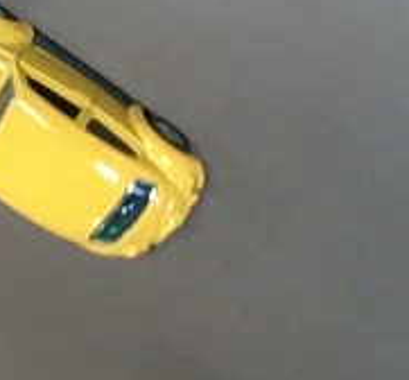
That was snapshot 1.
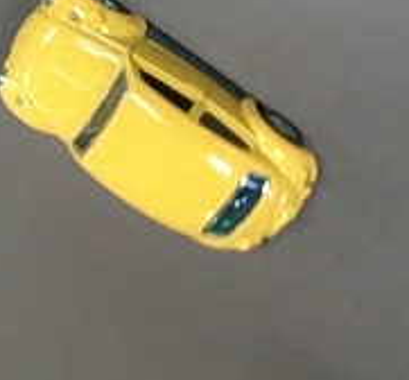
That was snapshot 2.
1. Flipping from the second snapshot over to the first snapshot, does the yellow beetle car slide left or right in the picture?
Left.
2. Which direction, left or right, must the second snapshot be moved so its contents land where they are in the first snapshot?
Left.
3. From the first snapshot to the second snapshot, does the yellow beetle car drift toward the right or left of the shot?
Right.
